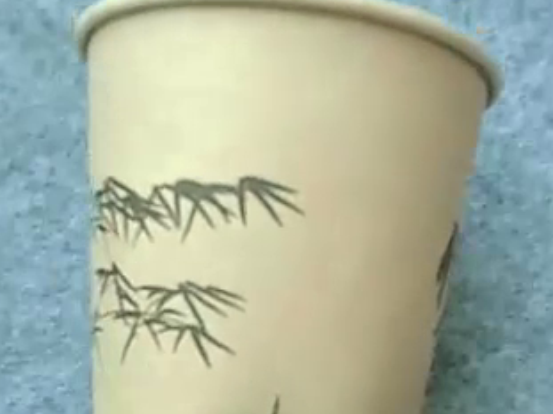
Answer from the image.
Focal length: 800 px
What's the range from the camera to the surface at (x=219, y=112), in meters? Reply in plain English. The surface at (x=219, y=112) sits 0.116 m from the camera.
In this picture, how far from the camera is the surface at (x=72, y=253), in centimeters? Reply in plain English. The camera sees the surface at (x=72, y=253) at a depth of 16.2 cm.
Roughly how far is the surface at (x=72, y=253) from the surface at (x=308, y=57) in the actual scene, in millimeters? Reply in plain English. A straight line from the surface at (x=72, y=253) to the surface at (x=308, y=57) would be 73 mm long.
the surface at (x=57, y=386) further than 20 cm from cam No.
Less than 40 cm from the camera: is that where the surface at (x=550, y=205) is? Yes.
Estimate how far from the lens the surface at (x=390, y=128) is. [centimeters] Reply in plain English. The z-distance from the camera to the surface at (x=390, y=128) is 11.8 cm.
